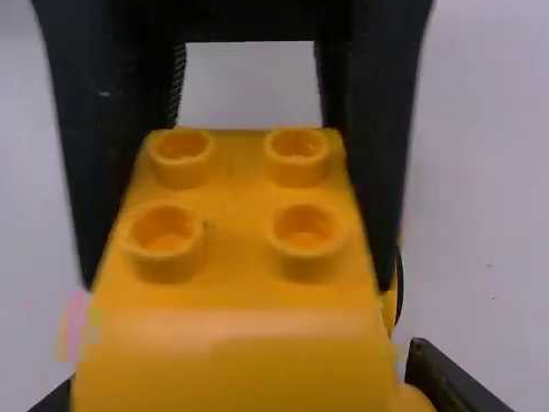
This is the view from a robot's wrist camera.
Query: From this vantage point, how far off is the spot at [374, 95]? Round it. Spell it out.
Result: Six centimetres
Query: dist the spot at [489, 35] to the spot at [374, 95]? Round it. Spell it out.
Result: Twenty-four centimetres
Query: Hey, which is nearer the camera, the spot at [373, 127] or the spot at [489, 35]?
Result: The spot at [373, 127]
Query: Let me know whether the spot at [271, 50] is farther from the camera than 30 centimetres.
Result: No
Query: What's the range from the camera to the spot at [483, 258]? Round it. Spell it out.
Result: Fourteen centimetres
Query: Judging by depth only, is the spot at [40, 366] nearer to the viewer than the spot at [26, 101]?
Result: Yes
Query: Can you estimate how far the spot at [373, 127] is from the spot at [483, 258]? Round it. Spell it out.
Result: Nine centimetres
